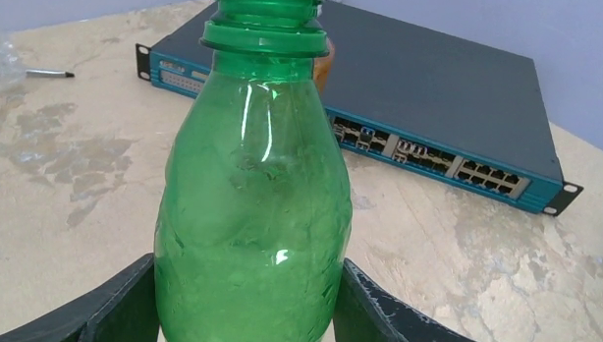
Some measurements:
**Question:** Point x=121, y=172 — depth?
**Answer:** approx. 37.5 centimeters

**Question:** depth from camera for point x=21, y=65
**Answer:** approx. 42.9 centimeters

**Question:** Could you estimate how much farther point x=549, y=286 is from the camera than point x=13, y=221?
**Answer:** approx. 6.5 centimeters

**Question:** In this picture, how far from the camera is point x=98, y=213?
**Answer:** approx. 33.5 centimeters

